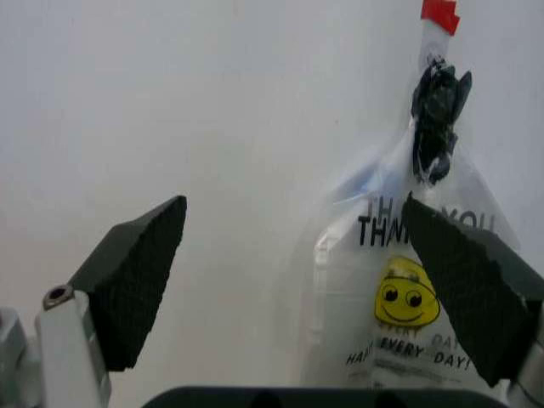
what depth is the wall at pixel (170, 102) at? Looking through the camera, the wall at pixel (170, 102) is about 36.5cm away.
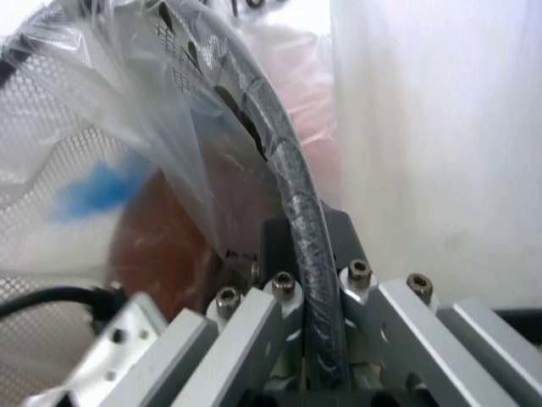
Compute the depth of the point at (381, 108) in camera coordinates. The scene depth at the point at (381, 108) is 37.3cm.
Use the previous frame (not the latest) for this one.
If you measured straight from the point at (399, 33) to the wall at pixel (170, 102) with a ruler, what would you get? Straight-line distance, the point at (399, 33) to the wall at pixel (170, 102): 32.5cm.
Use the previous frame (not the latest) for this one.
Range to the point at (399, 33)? Measured from the camera, the point at (399, 33) is 38.8cm away.
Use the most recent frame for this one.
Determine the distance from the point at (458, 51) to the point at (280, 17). Taking depth into account, the point at (458, 51) and the point at (280, 17) are 22.5cm apart.
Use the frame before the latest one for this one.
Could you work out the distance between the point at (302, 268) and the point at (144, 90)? The direct distance between the point at (302, 268) and the point at (144, 90) works out to 28.9cm.
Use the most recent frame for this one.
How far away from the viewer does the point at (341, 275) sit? Relative to the camera, the point at (341, 275) sits at a depth of 9.2cm.
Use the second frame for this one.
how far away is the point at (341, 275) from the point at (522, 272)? distance from the point at (522, 272) to the point at (341, 275) is roughly 49.4cm
